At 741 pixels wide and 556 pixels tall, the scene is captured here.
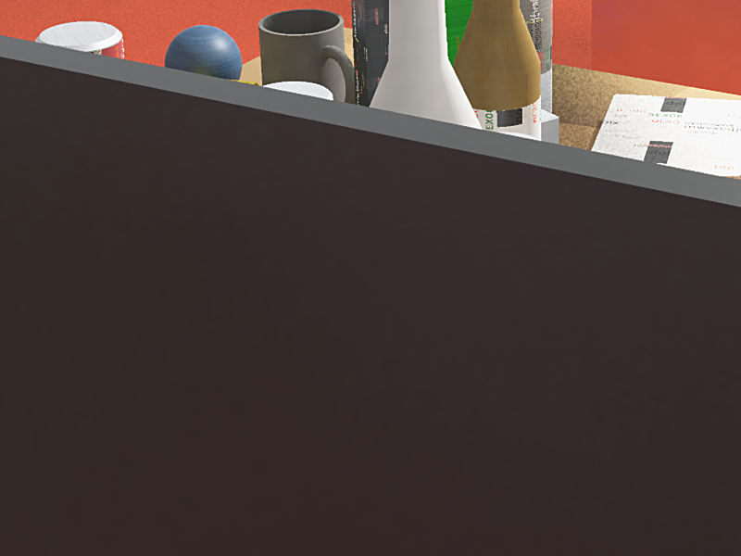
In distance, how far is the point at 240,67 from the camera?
66.70 inches

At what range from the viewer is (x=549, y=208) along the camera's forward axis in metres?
0.654

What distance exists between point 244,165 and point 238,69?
3.217 ft

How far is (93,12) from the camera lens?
406.9cm

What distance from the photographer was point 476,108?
1347mm

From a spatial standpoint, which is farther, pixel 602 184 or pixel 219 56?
pixel 219 56

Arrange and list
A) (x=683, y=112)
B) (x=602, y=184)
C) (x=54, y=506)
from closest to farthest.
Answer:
(x=602, y=184) < (x=54, y=506) < (x=683, y=112)

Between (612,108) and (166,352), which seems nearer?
(166,352)

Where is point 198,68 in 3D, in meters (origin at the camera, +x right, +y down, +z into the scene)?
(-0.145, -0.177, 1.669)

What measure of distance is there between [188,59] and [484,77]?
1.344 feet

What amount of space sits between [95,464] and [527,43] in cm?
60.3

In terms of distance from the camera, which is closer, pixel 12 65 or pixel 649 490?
pixel 649 490

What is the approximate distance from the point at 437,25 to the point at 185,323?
0.339 meters

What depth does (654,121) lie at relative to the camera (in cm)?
157.4

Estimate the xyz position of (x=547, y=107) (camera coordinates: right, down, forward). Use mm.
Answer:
(147, -142, 1646)

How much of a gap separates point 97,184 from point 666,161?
31.57 inches

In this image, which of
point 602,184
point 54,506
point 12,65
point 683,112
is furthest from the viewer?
point 683,112

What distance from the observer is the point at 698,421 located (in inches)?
25.70

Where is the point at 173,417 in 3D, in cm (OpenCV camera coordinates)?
(-7.9, 5.6, 79.5)

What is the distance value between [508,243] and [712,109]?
96.0cm

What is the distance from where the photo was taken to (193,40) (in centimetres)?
167.4

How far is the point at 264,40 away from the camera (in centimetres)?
160.9

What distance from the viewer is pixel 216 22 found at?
13.047 feet
